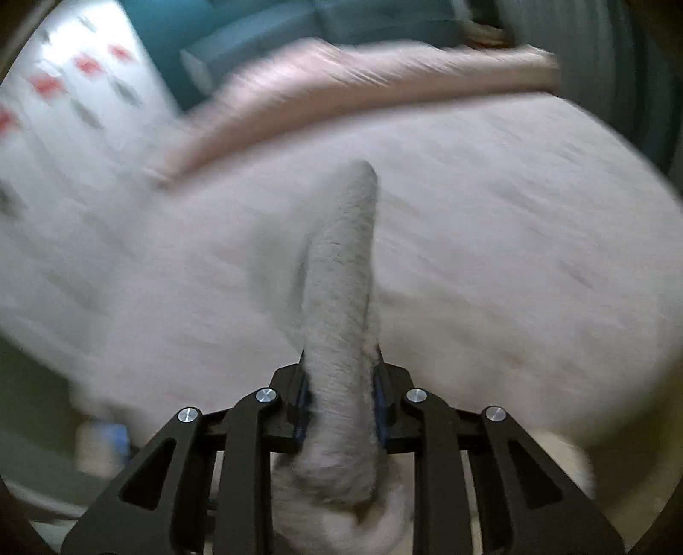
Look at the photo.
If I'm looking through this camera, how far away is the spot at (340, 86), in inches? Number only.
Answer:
26.0
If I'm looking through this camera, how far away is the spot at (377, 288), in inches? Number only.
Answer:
13.6
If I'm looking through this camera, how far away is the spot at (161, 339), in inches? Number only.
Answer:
16.5
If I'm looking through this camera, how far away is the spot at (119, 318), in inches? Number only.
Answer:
20.3
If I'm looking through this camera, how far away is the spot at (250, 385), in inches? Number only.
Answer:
12.6
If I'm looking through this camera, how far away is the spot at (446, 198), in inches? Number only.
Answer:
16.0
